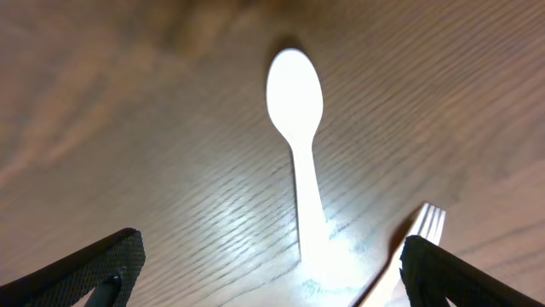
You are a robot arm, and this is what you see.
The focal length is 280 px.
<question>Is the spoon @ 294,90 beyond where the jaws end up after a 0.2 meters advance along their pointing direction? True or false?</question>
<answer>False.</answer>
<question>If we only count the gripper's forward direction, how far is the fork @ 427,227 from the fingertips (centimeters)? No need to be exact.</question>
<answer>9 centimeters.</answer>
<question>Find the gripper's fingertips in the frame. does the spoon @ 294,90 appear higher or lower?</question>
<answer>Higher.</answer>
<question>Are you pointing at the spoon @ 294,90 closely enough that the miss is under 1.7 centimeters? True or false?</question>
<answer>False.</answer>
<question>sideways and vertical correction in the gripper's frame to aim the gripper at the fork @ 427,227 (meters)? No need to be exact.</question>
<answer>Right by 0.12 meters and down by 0.06 meters.</answer>
